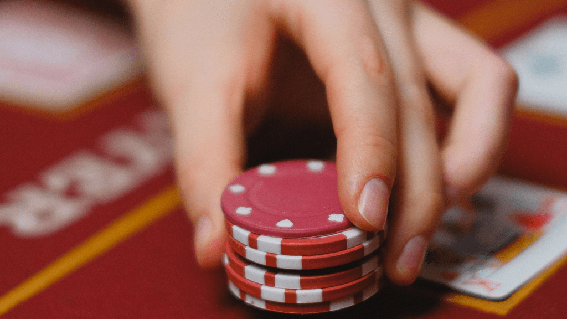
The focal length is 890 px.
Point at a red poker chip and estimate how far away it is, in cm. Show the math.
Location: (302, 276)
Endpoints: (225, 263), (380, 267)
Size in the image = √((380 - 225)² + (267 - 263)²) = 155 px
Real size ≈ 3.9 cm
Depth = focal length × real size / size in the image = 890 × 3.9 / 155 = 22.4 cm
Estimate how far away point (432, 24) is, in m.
0.310
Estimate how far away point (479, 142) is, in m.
0.271
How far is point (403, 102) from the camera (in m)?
0.267
